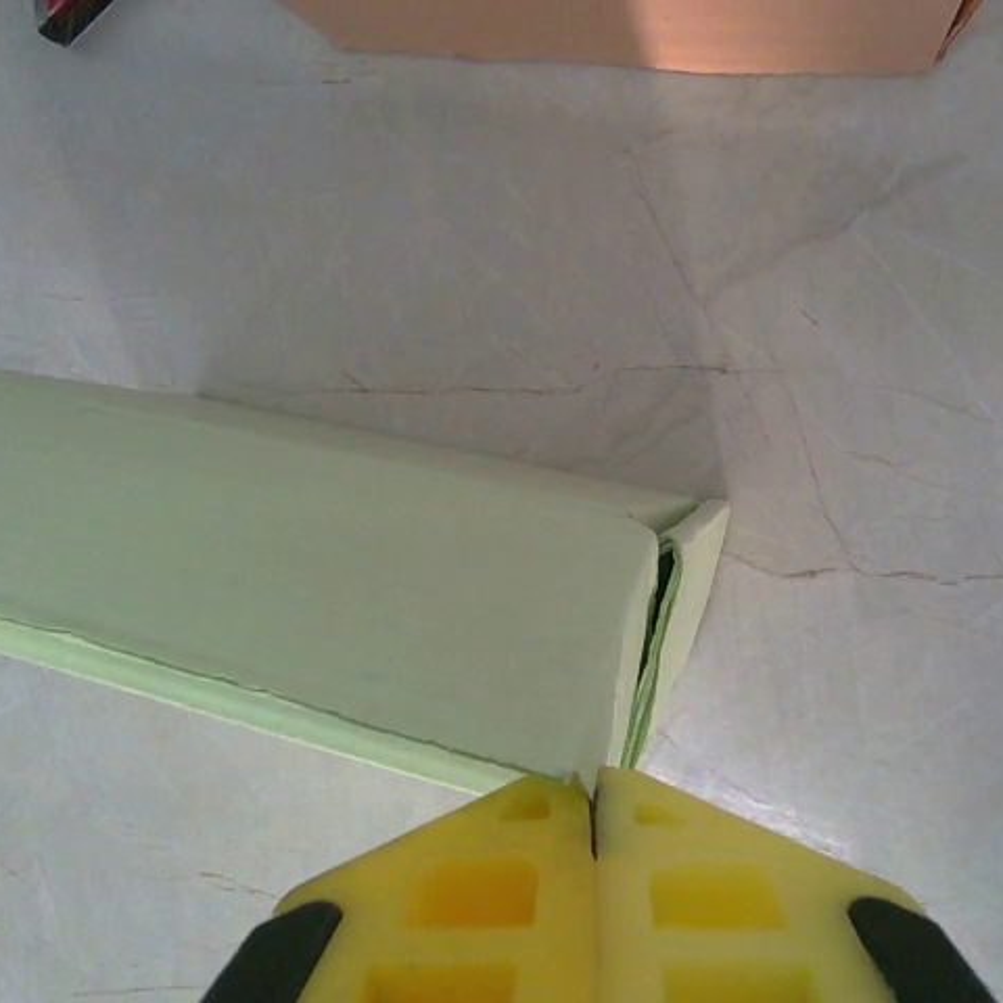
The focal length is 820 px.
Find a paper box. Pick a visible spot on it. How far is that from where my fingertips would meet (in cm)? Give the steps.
Where the fingertips would meet: pixel (592, 813), depth ~ 9.3 cm
Paper box: pixel (698, 36), depth ~ 17.4 cm
Ahead = object depth - fingertip depth = 17.4 - 9.3 = 8.1 cm
Right of the fingertips ~ 2.4 cm
Down from the fingertips ~ -13.5 cm
Straight-line distance = sqrt(ahead**2 + right**2 + down**2) = sqrt(8.1**2 + 2.4**2 + (-13.5)**2) = 15.9 cm
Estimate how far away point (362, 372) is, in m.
0.22
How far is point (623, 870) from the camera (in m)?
0.07
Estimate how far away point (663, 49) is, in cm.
18.3
